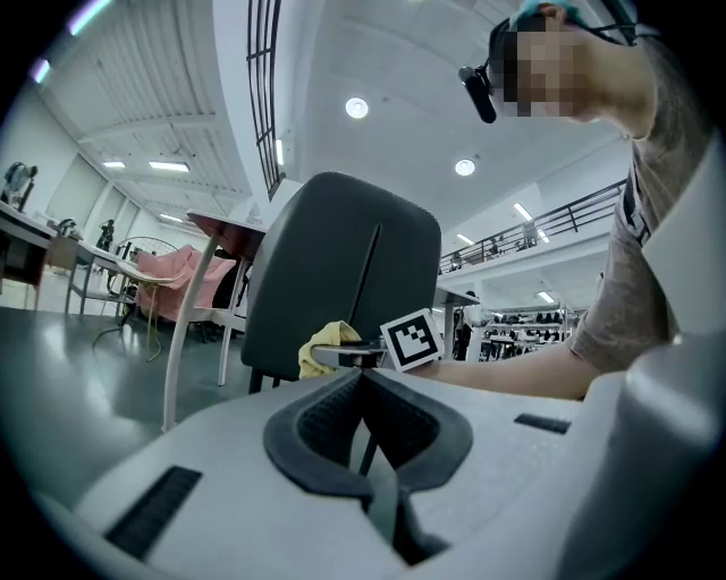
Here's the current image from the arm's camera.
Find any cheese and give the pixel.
I don't see any cheese in this image.
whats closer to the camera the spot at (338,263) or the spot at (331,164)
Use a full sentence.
For the spot at (338,263) versus the spot at (331,164), closer to the camera is the spot at (338,263).
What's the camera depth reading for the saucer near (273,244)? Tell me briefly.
I don't see a saucer.
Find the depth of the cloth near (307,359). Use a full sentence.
The range from the camera to the cloth near (307,359) is 0.8 ft.
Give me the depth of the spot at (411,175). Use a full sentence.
The distance from the camera to the spot at (411,175) is 17.3 ft.
